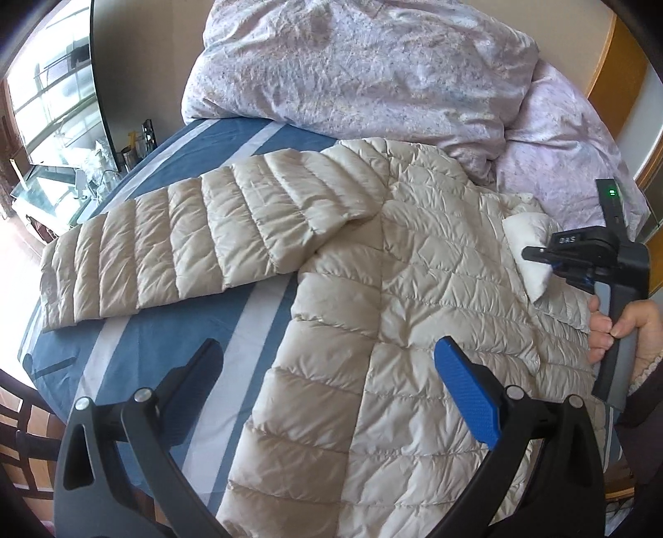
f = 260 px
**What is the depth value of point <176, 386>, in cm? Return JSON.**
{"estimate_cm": 6.7}

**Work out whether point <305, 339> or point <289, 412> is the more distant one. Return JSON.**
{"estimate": "point <305, 339>"}

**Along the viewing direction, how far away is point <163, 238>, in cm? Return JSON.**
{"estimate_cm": 22.2}

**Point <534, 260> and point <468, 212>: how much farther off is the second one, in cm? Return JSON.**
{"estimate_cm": 7.9}

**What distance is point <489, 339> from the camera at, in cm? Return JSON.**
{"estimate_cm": 20.5}

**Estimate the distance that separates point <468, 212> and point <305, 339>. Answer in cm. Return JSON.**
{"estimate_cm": 27.8}

